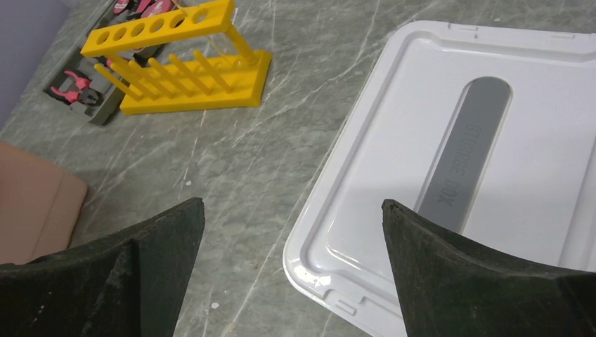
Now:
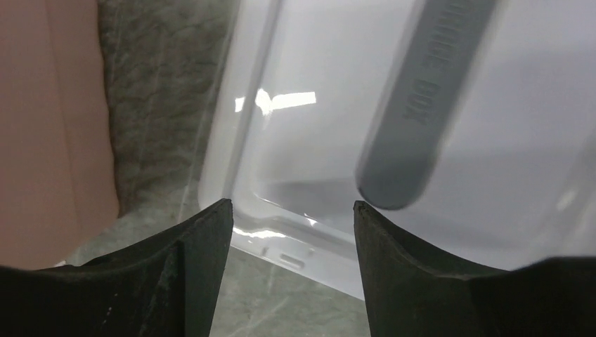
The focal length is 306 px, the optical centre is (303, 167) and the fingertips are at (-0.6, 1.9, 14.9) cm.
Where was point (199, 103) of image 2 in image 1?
[300, 188]
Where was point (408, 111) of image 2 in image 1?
[441, 197]
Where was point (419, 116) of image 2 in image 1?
[447, 201]
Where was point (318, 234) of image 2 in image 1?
[372, 290]
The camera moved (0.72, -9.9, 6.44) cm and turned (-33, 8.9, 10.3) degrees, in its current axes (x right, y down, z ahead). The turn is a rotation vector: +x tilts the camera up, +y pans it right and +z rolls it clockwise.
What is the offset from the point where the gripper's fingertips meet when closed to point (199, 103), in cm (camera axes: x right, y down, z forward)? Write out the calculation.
Same point in image 1: (300, 188)
Lens distortion: small
Without the rotation = (300, 188) rotated by (33, -8.9, -10.3) degrees = (233, 2)
Shift in y = 2 − 103 = -101 px
Pixels from centre = 2 − 167 = -165 px
Depth = (focal length × move down − pixels from centre × move ahead) ÷ shift = (306 × (-9.9) − (-165) × 6.44) ÷ (-101) = (-3029.4 − (-1062.6)) ÷ (-101) = -1966.8 ÷ (-101) = 19.5 cm
Right of the camera = (x − centre x) × depth ÷ focal length = (199 − 303) × 19.5 ÷ 306 = -6.6 cm
Down from the camera = (y − centre y) × depth ÷ focal length = (103 − 167) × 19.5 ÷ 306 = -4.1 cm
Offset = (right, down, depth) − fingertips = (-6.6, -4.1, 19.5) − (-0.6, 1.9, 14.9) = (-6.0, -6.0, 4.6) cm
Would closing now pinch that exact spot? no
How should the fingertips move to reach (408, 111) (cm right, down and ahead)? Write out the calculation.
Same point in image 1: (441, 197)
Lens distortion: small
Without the rotation = (441, 197) rotated by (33, -8.9, -10.3) degrees = (387, -12)
Shift in y = -12 − 111 = -123 px
Pixels from centre = -12 − 167 = -179 px
Depth = (focal length × move down − pixels from centre × move ahead) ÷ shift = (306 × (-9.9) − (-179) × 6.44) ÷ (-123) = (-3029.4 − (-1152.76)) ÷ (-123) = -1876.64 ÷ (-123) = 15.3 cm
Right of the camera = (x − centre x) × depth ÷ focal length = (408 − 303) × 15.3 ÷ 306 = 5.2 cm
Down from the camera = (y − centre y) × depth ÷ focal length = (111 − 167) × 15.3 ÷ 306 = -2.8 cm
Offset = (right, down, depth) − fingertips = (5.2, -2.8, 15.3) − (-0.6, 1.9, 14.9) = (5.8, -4.7, 0.4) cm
Would closing now pinch that exact spot? no
